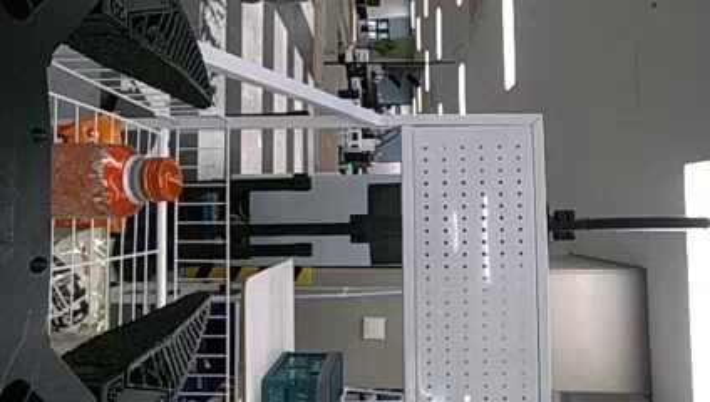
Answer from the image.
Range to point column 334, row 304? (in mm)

Approx. 2133 millimetres.

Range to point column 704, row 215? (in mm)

Approx. 1608 millimetres.

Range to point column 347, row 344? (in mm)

Approx. 2117 millimetres.

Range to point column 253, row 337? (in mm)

Approx. 1205 millimetres.

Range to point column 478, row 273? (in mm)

Approx. 494 millimetres.

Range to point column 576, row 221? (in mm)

Approx. 1321 millimetres.

